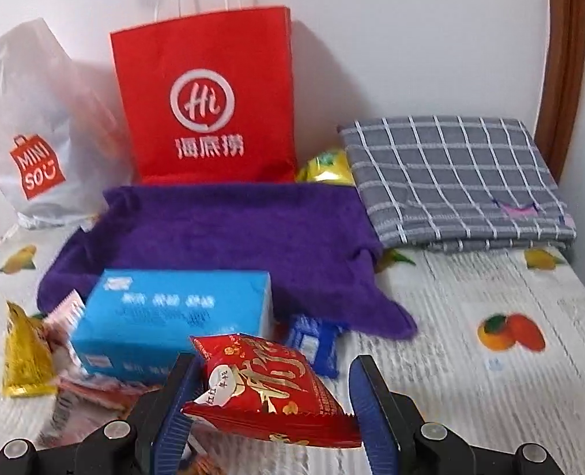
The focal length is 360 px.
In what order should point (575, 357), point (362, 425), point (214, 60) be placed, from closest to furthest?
point (362, 425)
point (575, 357)
point (214, 60)

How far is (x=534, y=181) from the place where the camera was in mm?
470

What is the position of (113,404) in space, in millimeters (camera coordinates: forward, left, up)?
(224, 136, -125)

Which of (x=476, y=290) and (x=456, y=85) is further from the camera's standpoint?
(x=456, y=85)

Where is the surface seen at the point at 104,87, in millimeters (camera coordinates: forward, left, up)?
(502, 310, 261)

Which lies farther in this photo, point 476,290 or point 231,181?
point 231,181

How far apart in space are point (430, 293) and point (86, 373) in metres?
0.347

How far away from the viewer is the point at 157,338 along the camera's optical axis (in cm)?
23.1

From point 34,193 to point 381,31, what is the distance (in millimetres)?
583

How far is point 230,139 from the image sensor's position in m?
0.453

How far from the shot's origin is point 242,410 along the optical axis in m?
0.084

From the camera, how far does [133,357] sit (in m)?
0.235

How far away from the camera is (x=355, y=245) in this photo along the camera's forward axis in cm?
36.1

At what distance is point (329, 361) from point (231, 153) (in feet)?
1.017

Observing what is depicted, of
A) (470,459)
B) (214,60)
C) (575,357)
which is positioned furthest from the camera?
(214,60)

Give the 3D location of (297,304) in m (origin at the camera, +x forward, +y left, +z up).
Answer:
(0.311, -0.004, -0.059)

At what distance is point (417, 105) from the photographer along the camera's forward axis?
1.749ft

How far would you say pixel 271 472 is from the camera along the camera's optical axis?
0.201 meters

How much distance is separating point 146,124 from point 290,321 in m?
0.335

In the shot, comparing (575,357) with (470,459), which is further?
(575,357)

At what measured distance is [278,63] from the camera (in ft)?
1.311

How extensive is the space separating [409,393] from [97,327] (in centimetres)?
25.1

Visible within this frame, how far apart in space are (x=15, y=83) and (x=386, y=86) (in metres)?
0.542
